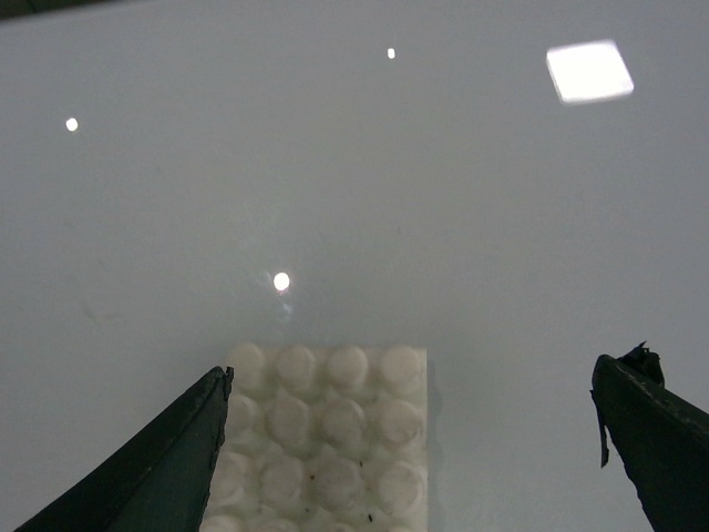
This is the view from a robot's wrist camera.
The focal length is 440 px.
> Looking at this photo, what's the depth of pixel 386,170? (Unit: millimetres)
351mm
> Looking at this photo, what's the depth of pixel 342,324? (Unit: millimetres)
301mm
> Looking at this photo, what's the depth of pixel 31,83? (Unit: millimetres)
458mm
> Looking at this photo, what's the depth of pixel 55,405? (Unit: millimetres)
294mm
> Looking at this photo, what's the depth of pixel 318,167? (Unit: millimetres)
361mm
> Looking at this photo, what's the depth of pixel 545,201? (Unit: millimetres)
320mm
